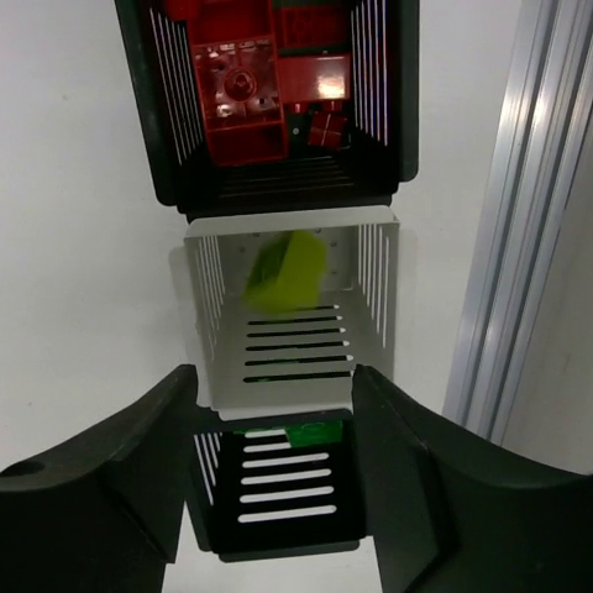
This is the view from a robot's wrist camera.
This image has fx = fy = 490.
(1) What distance lies between the ribbed aluminium rail near (509, 222) and the tips of the gripper? (Unit: cm) Format: JSON
Solution: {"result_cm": 22}
(2) After going 2 cm forward, am I still short of the white slatted metal bin near (203, 321)? Format: JSON
Solution: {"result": true}
(3) Is the black slatted bin near (145, 124) still farther away than 10 cm along the line the tool tip is pointing? Format: JSON
Solution: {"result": false}
(4) am i left of the black slatted bin near (145, 124)
Format: JSON
Solution: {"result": false}
(5) left or right of the jaws: the white slatted metal bin near (203, 321)
Format: JSON
Solution: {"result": "left"}
